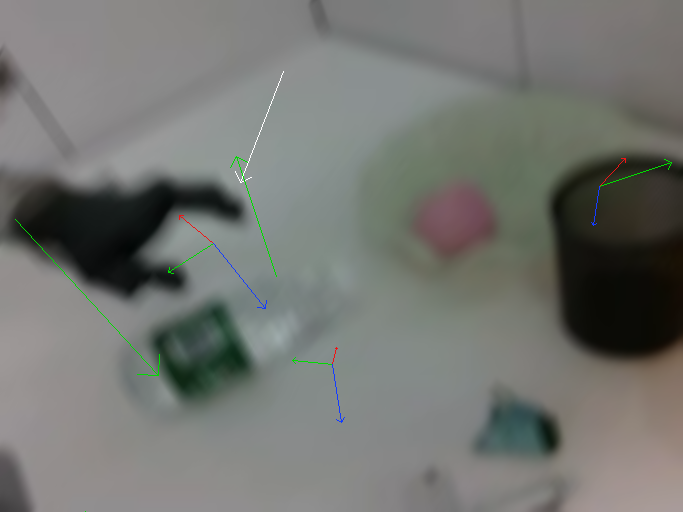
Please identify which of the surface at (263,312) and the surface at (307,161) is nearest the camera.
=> the surface at (263,312)
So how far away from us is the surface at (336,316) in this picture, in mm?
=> 487 mm
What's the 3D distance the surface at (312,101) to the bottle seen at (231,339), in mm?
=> 402 mm
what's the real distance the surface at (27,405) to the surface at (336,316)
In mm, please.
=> 253 mm
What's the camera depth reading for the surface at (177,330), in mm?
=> 440 mm
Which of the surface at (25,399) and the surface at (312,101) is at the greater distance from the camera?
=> the surface at (312,101)
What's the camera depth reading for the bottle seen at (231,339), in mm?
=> 444 mm
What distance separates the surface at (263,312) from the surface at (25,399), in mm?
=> 211 mm
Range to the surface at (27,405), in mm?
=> 510 mm
